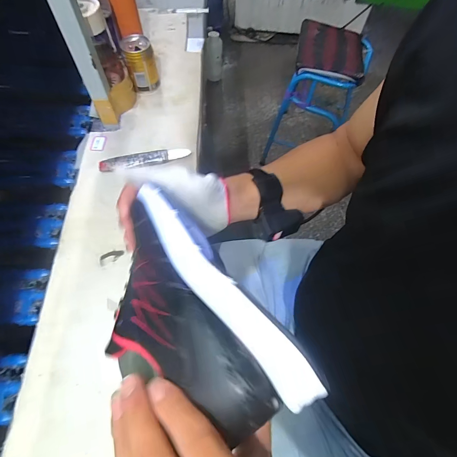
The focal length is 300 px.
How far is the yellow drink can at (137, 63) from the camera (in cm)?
62.6
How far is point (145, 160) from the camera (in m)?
0.556
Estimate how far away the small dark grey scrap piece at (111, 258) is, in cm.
48.3
